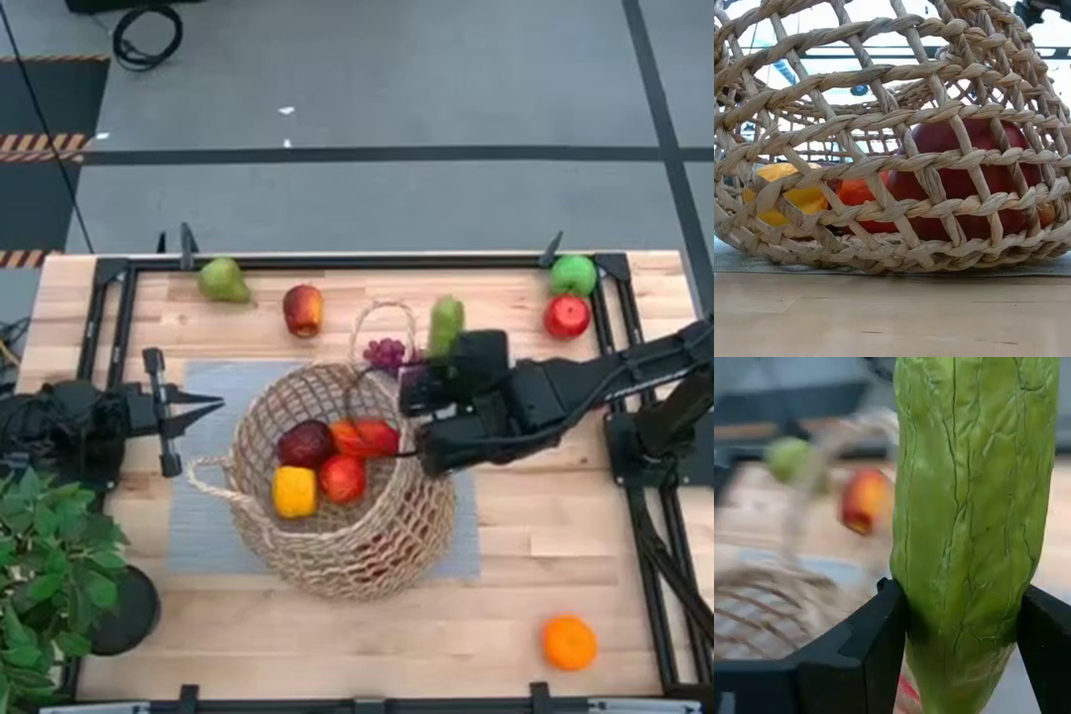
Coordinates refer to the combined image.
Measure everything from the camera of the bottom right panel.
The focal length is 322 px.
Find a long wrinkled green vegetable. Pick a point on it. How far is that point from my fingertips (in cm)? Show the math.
Where the fingertips would meet: at (964, 591), depth ≈ 10.9 cm
Long wrinkled green vegetable: at (971, 486), depth ≈ 7.5 cm
Ahead = object depth − fingertip depth = 7.5 − 10.9 = -3.4 cm
Right of the fingertips ≈ -0.2 cm
Down from the fingertips ≈ -3.0 cm
Total distance = √(ahead² + right² + down²) = √((-3.4)² + (-0.2)² + (-3.0)²) = 4.5 cm
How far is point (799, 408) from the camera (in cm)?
224.2
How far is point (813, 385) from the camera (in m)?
2.36
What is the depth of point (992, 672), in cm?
9.9
